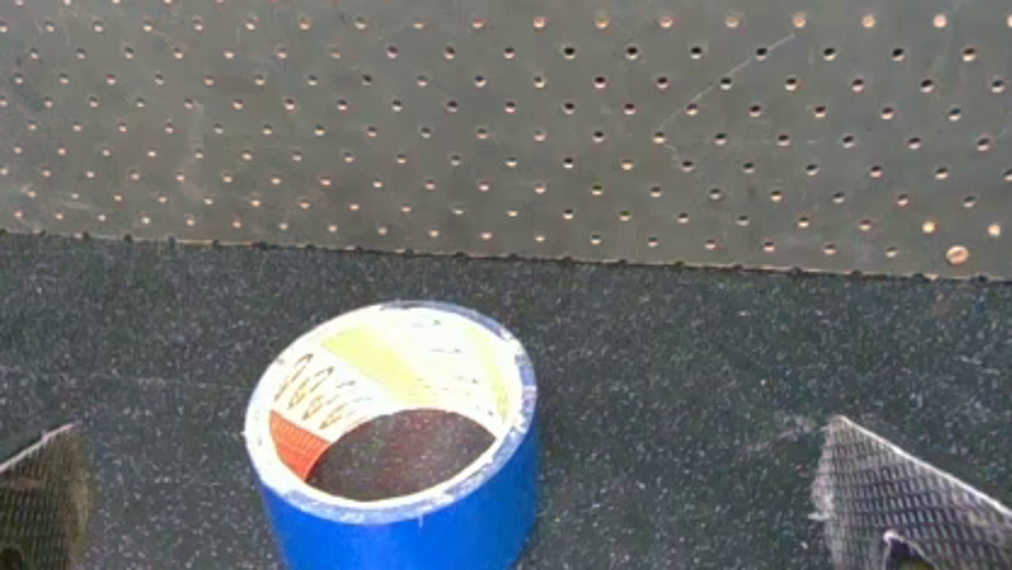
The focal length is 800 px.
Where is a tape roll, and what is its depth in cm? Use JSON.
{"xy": [452, 513], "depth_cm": 21.7}
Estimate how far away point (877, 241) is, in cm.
34.7
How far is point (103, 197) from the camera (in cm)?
41.6
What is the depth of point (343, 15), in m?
0.35
